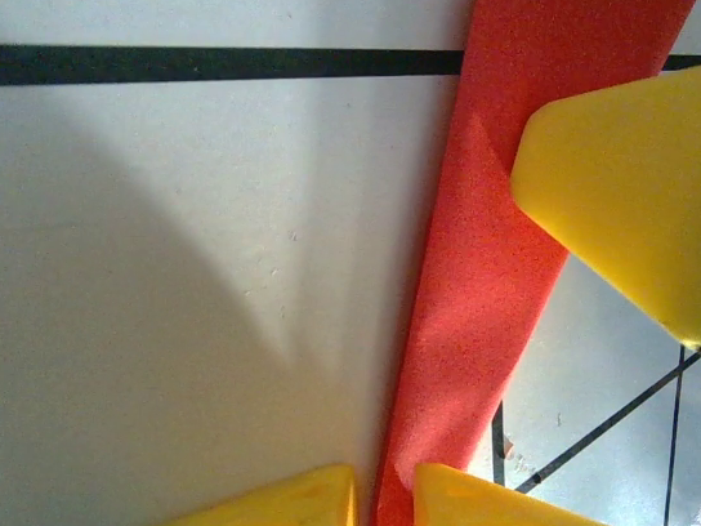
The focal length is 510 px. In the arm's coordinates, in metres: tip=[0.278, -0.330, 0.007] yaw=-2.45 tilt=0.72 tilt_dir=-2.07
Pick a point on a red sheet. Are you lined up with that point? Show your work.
Red sheet: at (543, 45)
Where the gripper would land if lowered straight down: (378, 485)
Offset right in the image ≈ 0.030 m
Offset up in the image ≈ 0.078 m
Image right, in the arm's axes = (cos(yaw), sin(yaw)) = (cos(-2.45), sin(-2.45)) = (-0.770, -0.638)
Image up, in the arm's axes = (-sin(yaw), cos(yaw)) = (0.638, -0.770)
Move = offset right · image right + offset up · image up = 0.030 · (-0.770, -0.638) + 0.078 · (0.638, -0.770) = (0.027, -0.079) m
New position = tip + move = (0.278, -0.330) + (0.027, -0.079) = (0.305, -0.409) m
Length of the move = √(0.027² + (-0.079)²) = 0.083 m
Lined up (within 0.02 m)? 0.083 ≥ 0.02, so no
